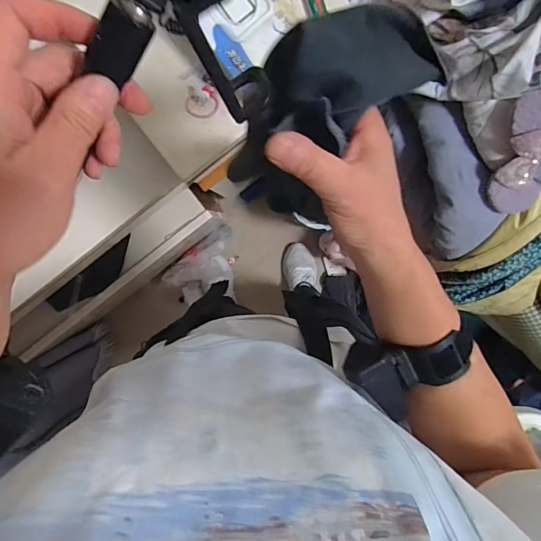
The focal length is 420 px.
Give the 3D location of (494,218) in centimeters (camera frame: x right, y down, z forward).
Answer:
(41.1, -9.4, 75.6)

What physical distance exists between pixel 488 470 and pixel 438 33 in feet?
1.797

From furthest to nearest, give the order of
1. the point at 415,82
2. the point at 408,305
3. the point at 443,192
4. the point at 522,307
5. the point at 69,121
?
the point at 522,307 > the point at 443,192 > the point at 408,305 > the point at 415,82 > the point at 69,121

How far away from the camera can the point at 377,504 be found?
19.7 cm

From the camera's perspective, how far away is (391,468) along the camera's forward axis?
0.714 ft

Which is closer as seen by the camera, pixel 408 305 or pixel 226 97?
pixel 226 97

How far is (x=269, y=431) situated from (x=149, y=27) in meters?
0.219

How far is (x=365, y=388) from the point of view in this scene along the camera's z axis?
298mm

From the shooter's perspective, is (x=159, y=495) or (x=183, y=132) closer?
(x=159, y=495)

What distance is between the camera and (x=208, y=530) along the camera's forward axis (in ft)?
0.616

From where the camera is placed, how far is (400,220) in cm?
27.7

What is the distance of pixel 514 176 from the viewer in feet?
2.248

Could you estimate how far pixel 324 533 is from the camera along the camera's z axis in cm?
18.8

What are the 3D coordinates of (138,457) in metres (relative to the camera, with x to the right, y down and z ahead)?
(-0.067, 0.095, 0.211)

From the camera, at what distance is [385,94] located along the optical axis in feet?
0.829

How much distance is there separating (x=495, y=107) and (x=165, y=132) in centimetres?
50.8

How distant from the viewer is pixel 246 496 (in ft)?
0.658

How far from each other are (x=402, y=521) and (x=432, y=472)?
0.165 ft

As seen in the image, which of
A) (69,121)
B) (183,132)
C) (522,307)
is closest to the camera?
(69,121)

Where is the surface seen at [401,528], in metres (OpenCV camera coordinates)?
(0.060, 0.119, 0.188)

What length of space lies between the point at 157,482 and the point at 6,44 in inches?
8.23

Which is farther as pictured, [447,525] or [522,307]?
[522,307]

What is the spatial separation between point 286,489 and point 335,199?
0.163 m
